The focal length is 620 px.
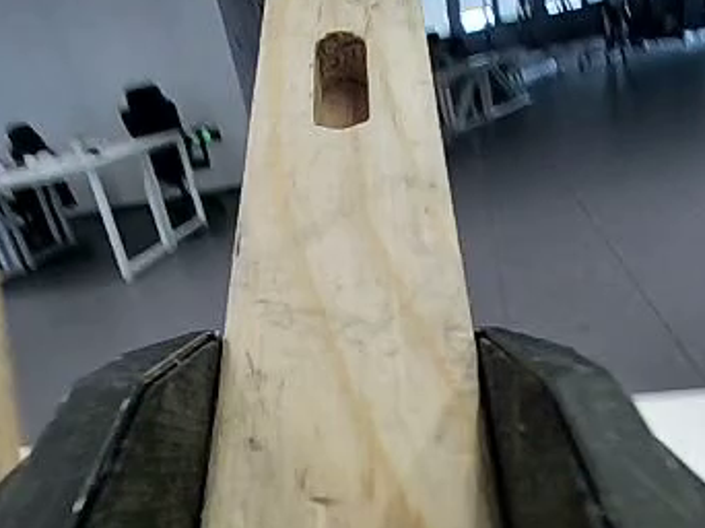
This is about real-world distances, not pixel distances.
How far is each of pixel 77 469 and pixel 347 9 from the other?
100 mm

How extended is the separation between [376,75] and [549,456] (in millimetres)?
77

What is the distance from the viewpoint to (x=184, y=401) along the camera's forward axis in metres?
0.079

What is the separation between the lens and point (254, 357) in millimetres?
90

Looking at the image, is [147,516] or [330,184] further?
[330,184]

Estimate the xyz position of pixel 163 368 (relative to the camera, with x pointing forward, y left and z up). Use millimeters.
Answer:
(76, 23, -13)

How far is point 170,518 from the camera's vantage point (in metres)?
0.072

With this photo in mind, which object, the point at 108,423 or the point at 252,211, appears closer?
the point at 108,423

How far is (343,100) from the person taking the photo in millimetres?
121

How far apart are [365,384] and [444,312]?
0.63 inches

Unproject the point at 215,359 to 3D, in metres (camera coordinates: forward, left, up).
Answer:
(0.090, 0.020, -0.014)

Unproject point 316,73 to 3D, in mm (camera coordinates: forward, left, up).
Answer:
(120, 7, 35)

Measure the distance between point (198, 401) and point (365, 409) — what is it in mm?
23

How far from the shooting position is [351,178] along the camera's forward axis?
4.20 inches

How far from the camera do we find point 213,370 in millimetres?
89

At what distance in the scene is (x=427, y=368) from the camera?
0.086 meters

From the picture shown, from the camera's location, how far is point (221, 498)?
0.079m

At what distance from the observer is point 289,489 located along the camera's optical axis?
7.9cm
